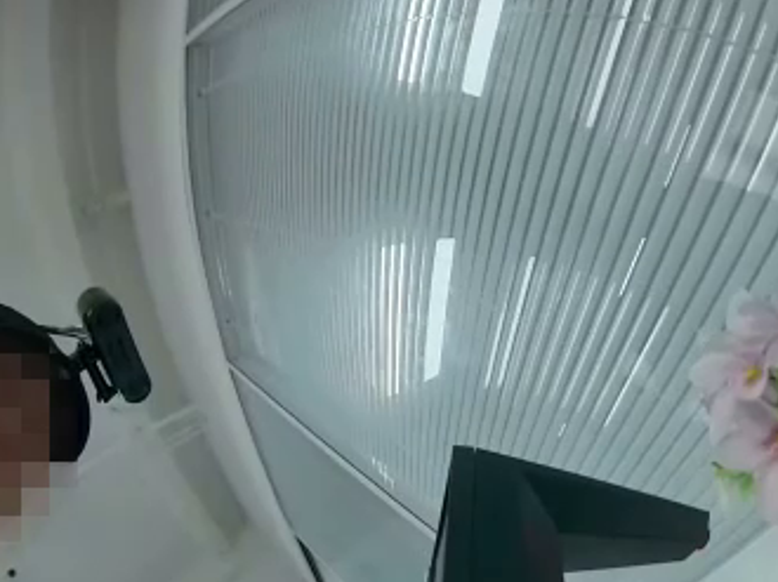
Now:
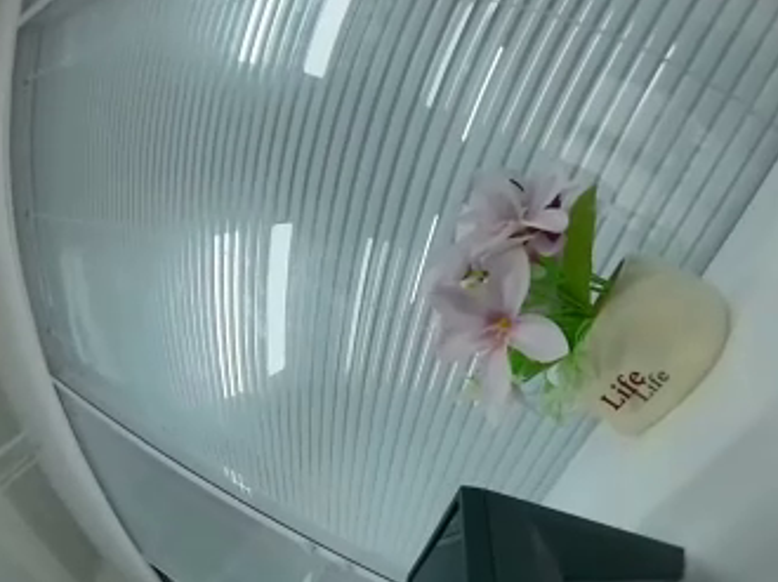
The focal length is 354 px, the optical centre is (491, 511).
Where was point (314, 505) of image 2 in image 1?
hidden
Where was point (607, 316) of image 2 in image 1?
out of view
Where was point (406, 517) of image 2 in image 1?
hidden
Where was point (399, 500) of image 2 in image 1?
hidden
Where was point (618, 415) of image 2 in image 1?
out of view
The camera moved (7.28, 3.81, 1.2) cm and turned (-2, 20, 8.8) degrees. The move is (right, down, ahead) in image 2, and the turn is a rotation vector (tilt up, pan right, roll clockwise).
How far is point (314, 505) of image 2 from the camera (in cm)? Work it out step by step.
Same point in image 1: hidden, so can't triangulate
Estimated depth ≈ 67.0 cm
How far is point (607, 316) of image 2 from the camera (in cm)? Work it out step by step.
Same point in image 1: out of view, so can't triangulate
Estimated depth ≈ 18.7 cm
